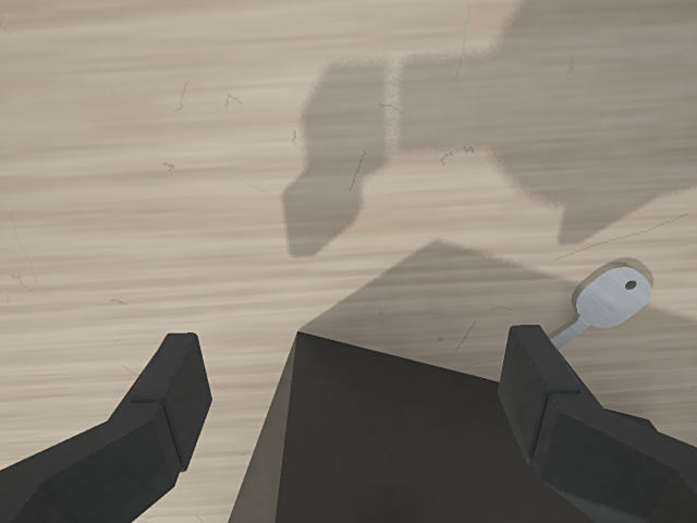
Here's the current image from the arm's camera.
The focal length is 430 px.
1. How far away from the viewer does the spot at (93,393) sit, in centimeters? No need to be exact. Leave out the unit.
18
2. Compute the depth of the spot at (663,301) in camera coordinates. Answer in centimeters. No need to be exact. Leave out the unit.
16
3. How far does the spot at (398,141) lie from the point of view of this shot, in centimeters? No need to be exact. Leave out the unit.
13
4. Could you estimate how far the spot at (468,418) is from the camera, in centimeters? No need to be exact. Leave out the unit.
15
